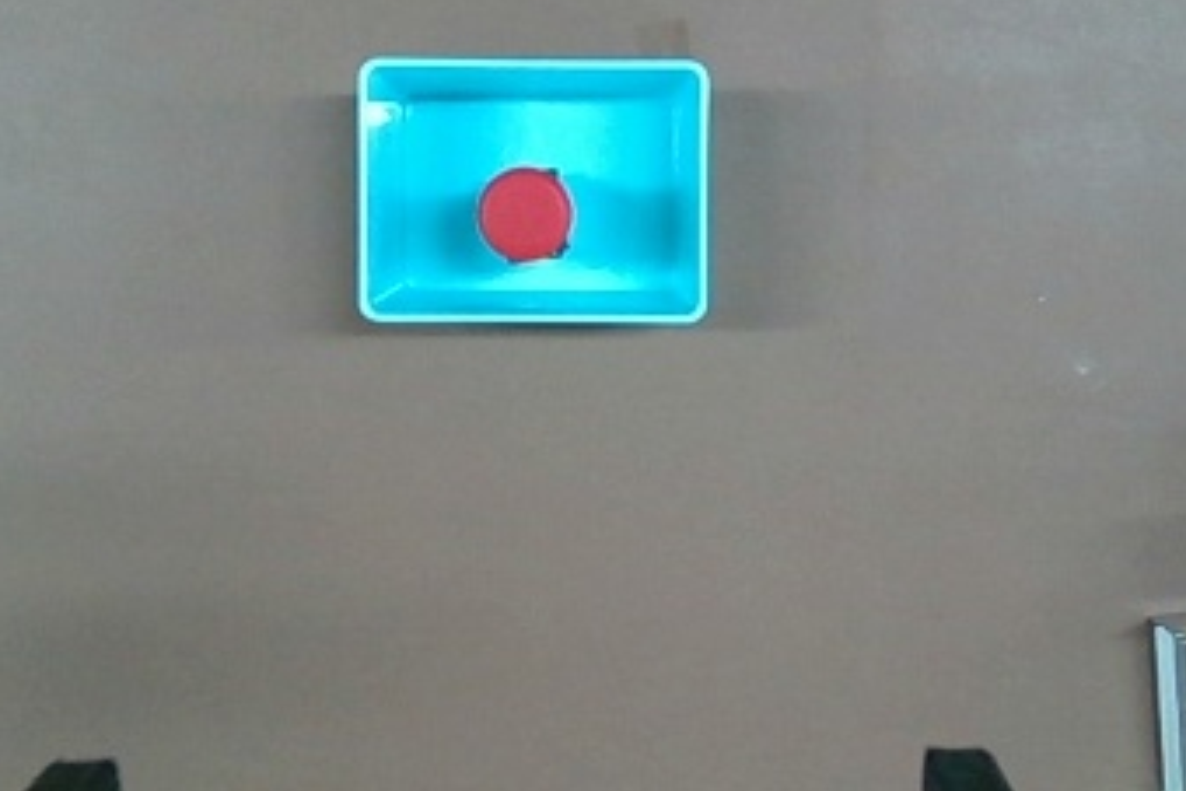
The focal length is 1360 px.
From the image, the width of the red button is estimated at 4cm.
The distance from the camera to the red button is 55cm.
